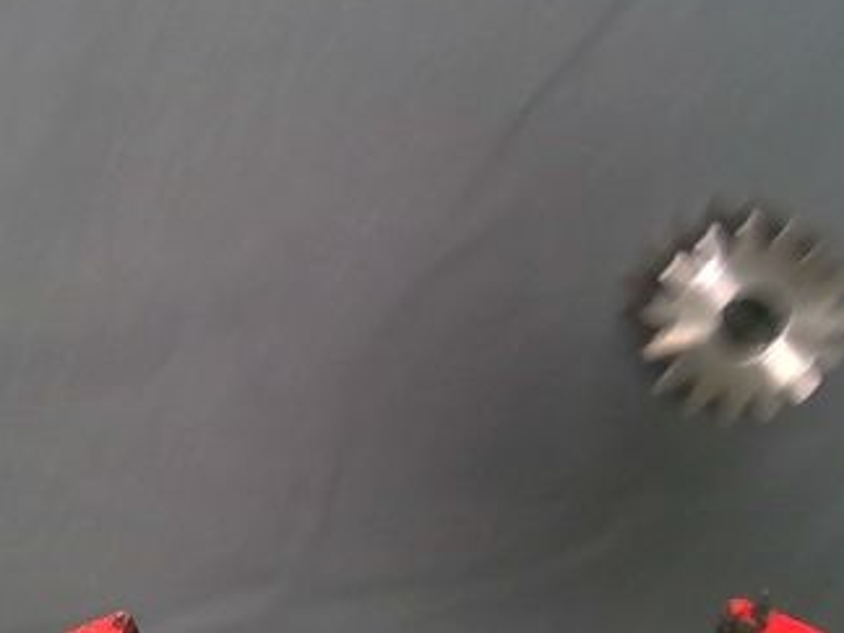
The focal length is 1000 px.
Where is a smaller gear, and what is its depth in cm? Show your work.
Location: (751, 313)
Opposite edges: (682, 398), (812, 239)
Size in the image = sqrt((812 - 682)^2 + (398 - 239)^2) = 205 px
True size: about 5.4 cm
Depth = focal length * true size / size in the image = 1000 * 5.4 / 205 = 26.3 cm
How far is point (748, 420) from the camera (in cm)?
28.1
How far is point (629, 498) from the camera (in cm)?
29.0
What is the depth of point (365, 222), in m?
0.267
